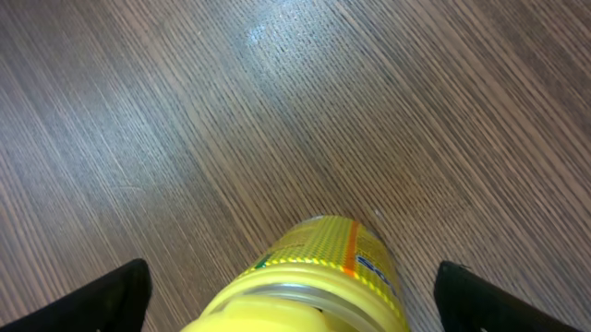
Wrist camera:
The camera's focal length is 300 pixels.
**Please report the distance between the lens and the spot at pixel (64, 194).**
19.0 centimeters

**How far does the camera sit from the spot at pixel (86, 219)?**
18.6 centimeters

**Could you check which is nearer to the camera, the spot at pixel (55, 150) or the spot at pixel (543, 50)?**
The spot at pixel (543, 50)

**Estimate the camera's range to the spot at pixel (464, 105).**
13.4 centimeters

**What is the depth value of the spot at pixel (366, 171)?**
14.5 centimeters

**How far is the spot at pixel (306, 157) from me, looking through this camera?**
15.2 centimeters

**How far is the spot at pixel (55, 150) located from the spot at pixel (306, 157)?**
16.5 centimeters

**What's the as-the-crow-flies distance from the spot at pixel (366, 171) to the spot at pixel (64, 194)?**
18.9 centimeters

